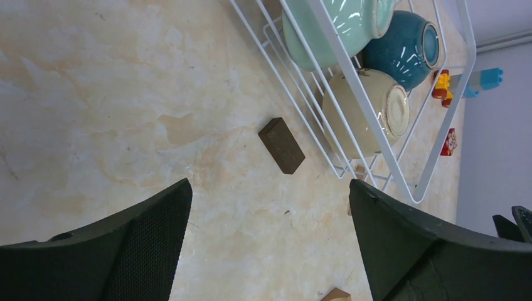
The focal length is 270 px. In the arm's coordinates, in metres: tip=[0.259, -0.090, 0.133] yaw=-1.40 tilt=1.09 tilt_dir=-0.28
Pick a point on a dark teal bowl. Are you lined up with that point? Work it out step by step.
Dark teal bowl: pixel (401, 54)
Spot straight below the gripper: (183, 177)
Error right in the image ≈ 0.249 m
Error up in the image ≈ 0.153 m
Image right, in the arm's axes = (cos(yaw), sin(yaw)) = (cos(-1.40), sin(-1.40)) = (0.170, -0.985)
Image up, in the arm's axes = (-sin(yaw), cos(yaw)) = (0.985, 0.170)
Move = error right × image right + error up × image up = 0.249 × (0.170, -0.985) + 0.153 × (0.985, 0.170) = (0.193, -0.219) m
Target = tip + move = (0.259, -0.090) + (0.193, -0.219) = (0.452, -0.309) m
Length of the move = √(0.193² + (-0.219)²) = 0.292 m
Lined up (within 0.02 m)? 0.292 ≥ 0.02, so no
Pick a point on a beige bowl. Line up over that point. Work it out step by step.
Beige bowl: pixel (386, 93)
Spot straight below the gripper: (183, 177)
Error right in the image ≈ 0.184 m
Error up in the image ≈ 0.088 m
Image right, in the arm's axes = (cos(yaw), sin(yaw)) = (cos(-1.40), sin(-1.40)) = (0.170, -0.985)
Image up, in the arm's axes = (-sin(yaw), cos(yaw)) = (0.985, 0.170)
Move = error right × image right + error up × image up = 0.184 × (0.170, -0.985) + 0.088 × (0.985, 0.170) = (0.118, -0.166) m
Target = tip + move = (0.259, -0.090) + (0.118, -0.166) = (0.377, -0.256) m
Length of the move = √(0.118² + (-0.166)²) = 0.204 m
Already lined up (within 0.02 m)? 0.204 ≥ 0.02, so no
